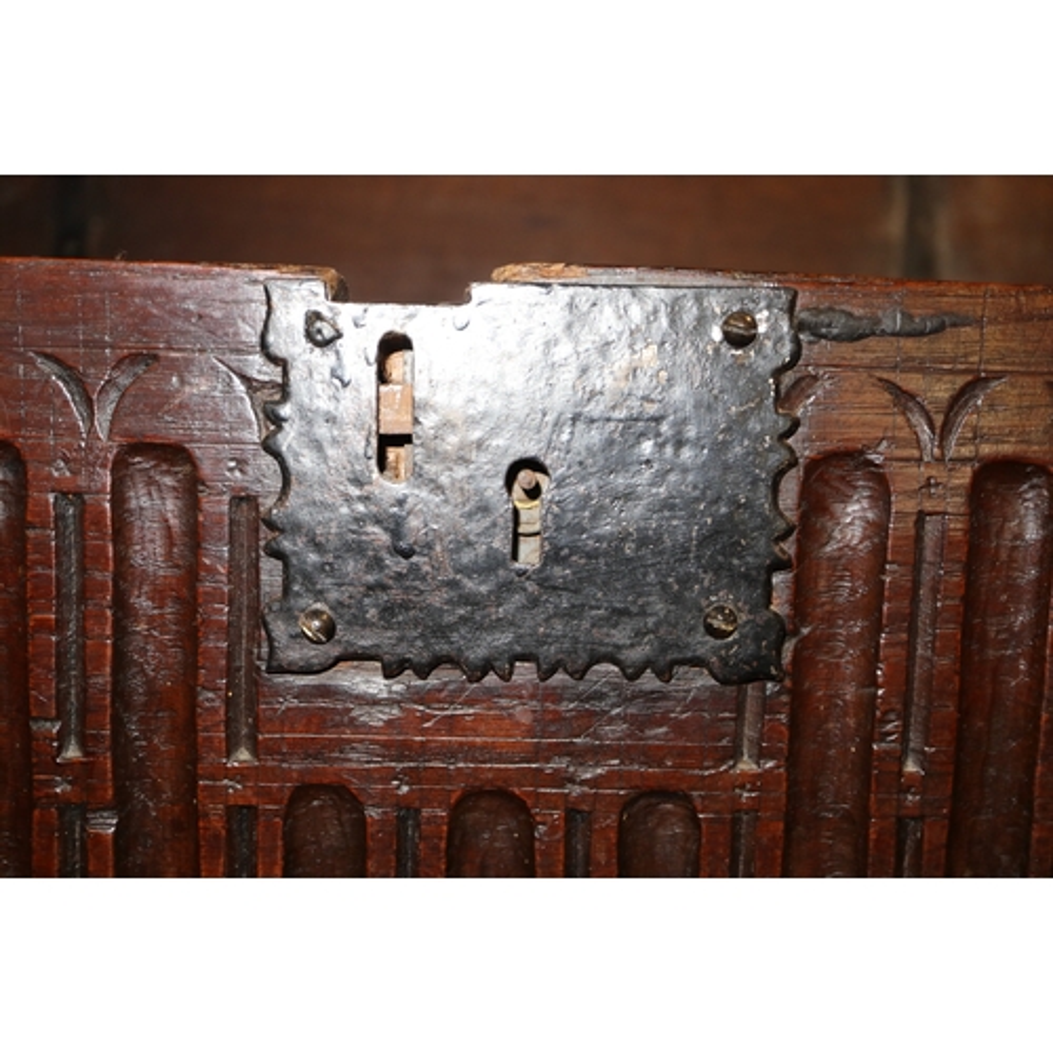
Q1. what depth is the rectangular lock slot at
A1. The distance from the camera to the rectangular lock slot is 14.9 inches.

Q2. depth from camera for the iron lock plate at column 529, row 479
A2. The range from the camera to the iron lock plate at column 529, row 479 is 15.1 inches.

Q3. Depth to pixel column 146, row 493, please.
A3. In camera coordinates, pixel column 146, row 493 has a depth of 15.3 inches.

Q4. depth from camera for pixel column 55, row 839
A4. Pixel column 55, row 839 appears at a camera distance of 15.7 inches.

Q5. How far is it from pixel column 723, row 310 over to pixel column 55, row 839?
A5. The direct distance between pixel column 723, row 310 and pixel column 55, row 839 works out to 10.8 inches.

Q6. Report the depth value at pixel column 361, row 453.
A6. The distance from the camera to pixel column 361, row 453 is 14.7 inches.

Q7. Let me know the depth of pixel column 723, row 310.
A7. From the viewpoint of this photo, pixel column 723, row 310 is 14.6 inches away.

